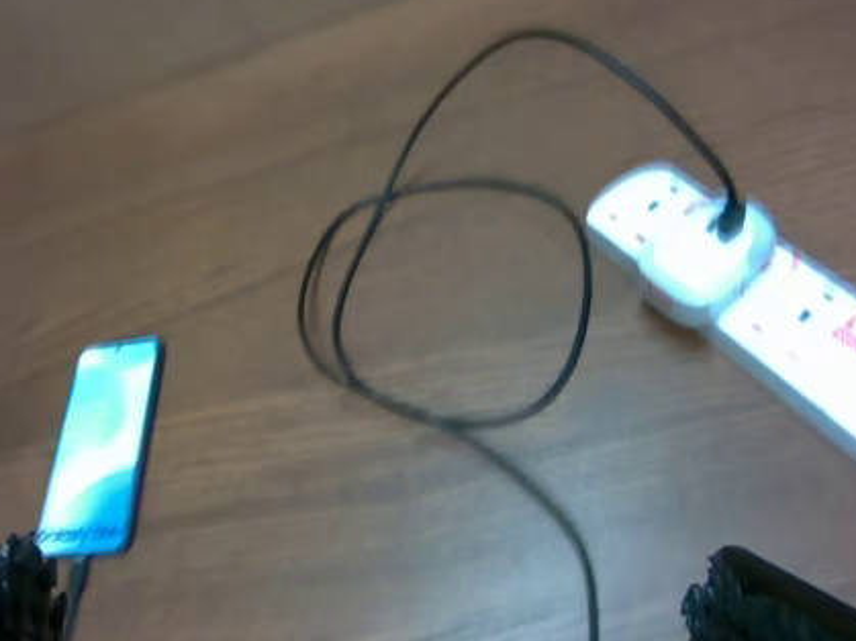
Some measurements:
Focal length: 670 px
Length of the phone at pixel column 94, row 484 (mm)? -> It's 158 mm long.
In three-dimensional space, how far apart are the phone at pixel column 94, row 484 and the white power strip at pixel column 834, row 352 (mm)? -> That's roughly 461 mm.
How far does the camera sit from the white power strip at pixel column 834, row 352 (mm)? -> Roughly 339 mm from the viewpoint.
